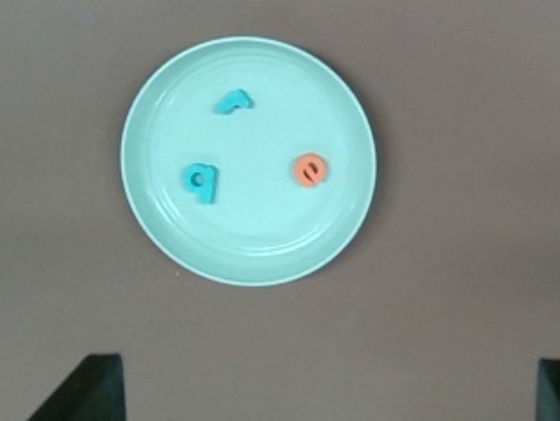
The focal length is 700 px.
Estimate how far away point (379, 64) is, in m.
0.556
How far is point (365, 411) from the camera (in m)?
0.613
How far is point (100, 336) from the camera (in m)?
0.602
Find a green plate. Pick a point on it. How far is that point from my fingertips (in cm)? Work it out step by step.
Where the fingertips would meet: at (337, 374), depth ~ 16.4 cm
Green plate: at (216, 193), depth ~ 57.0 cm
Forward = object depth - fingertip depth = 57.0 - 16.4 = 40.6 cm
Right of the fingertips ~ -12.5 cm
Down from the fingertips ~ 0.1 cm
Total distance = sqrt(forward**2 + right**2 + down**2) = sqrt(40.6**2 + (-12.5)**2 + 0.1**2) = 42.5 cm
